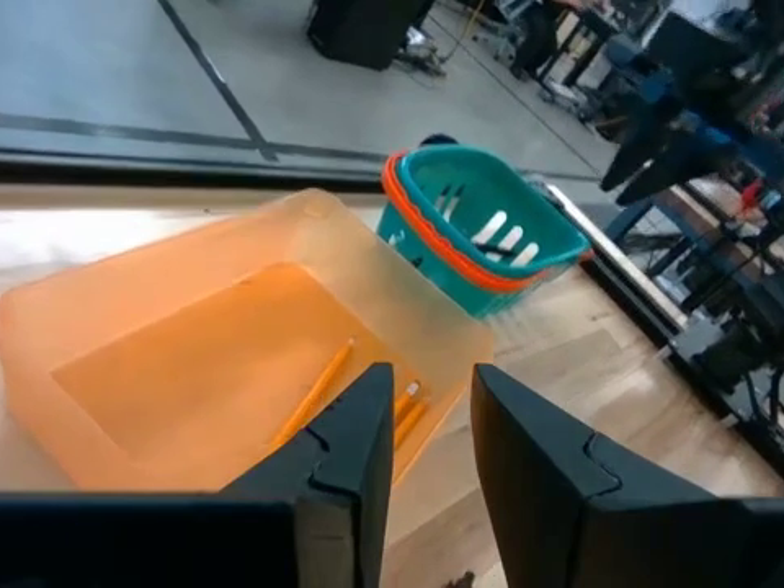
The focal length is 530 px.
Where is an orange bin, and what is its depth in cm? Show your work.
Position in the image: (172, 343)
Edge pixels: (38, 439), (451, 302)
Size in pixels = √((451 − 38)² + (439 − 302)²) = 435 px
Physical size ≈ 26.9 cm
Distance from the camera = focal length × physical size / size in pixels = 530 × 26.9 / 435 = 32.8 cm
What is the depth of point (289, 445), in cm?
7.1
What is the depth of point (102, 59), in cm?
215.3
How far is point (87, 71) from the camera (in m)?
2.047
